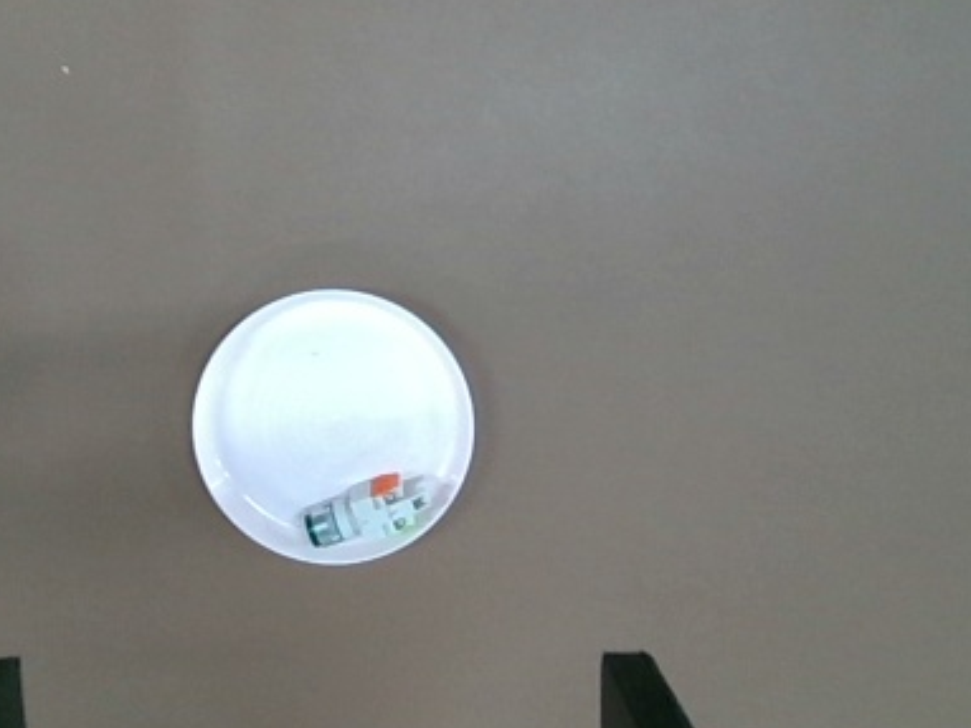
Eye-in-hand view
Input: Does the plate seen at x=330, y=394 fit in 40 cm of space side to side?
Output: yep
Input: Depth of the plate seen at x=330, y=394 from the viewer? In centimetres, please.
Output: about 65.7 cm
